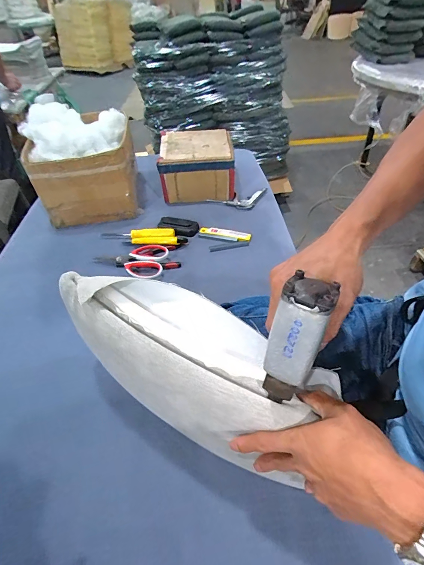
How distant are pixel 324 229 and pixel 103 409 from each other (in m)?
1.974

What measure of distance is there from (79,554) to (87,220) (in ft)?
2.456

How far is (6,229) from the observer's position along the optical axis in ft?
5.458

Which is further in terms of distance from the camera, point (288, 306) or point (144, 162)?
point (144, 162)

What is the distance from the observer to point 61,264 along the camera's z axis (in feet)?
2.532

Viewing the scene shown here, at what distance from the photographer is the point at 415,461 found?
0.354 m

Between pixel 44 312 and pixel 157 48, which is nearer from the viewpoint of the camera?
pixel 44 312

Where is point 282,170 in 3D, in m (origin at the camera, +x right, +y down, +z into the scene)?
(0.502, -0.790, 2.261)

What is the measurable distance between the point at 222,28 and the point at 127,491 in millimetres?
2157

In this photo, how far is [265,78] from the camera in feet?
6.273

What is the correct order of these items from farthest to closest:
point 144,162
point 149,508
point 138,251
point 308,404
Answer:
point 144,162, point 138,251, point 149,508, point 308,404

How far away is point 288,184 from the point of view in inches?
90.13

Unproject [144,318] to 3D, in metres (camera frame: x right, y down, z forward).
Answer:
(-0.083, 0.044, 0.390)

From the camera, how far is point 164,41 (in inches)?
70.60

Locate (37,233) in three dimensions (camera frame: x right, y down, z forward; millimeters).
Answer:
(-477, -134, 872)

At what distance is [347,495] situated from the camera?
252 mm

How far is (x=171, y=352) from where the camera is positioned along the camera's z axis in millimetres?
355

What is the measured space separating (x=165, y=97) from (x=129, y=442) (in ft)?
6.638

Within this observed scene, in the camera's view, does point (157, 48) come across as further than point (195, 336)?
Yes

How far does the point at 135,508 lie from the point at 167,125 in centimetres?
214.5

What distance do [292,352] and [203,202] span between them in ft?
2.483

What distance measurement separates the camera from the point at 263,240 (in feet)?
2.664

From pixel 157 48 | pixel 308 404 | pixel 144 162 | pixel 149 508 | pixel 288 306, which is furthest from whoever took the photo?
pixel 157 48
